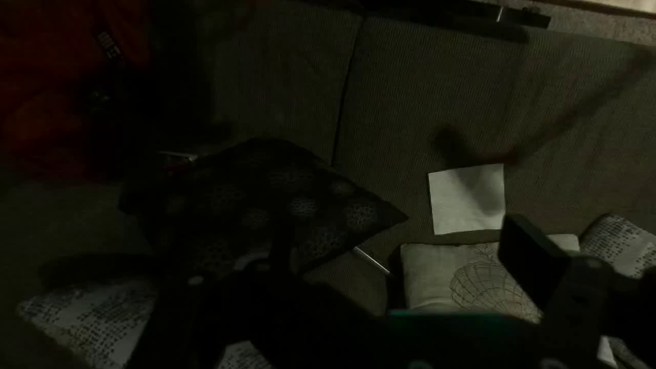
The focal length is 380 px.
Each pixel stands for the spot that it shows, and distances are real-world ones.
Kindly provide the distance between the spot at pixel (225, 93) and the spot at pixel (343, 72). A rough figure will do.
About 30 centimetres.
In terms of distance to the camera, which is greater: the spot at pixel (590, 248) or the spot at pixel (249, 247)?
The spot at pixel (590, 248) is further.
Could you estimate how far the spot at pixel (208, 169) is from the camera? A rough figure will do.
Maybe 81 centimetres.
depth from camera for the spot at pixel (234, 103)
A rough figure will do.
Around 92 centimetres.
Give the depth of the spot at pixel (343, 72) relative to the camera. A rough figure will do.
84 centimetres, roughly.
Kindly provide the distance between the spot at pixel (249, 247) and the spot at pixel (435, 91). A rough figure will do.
51 centimetres or so.
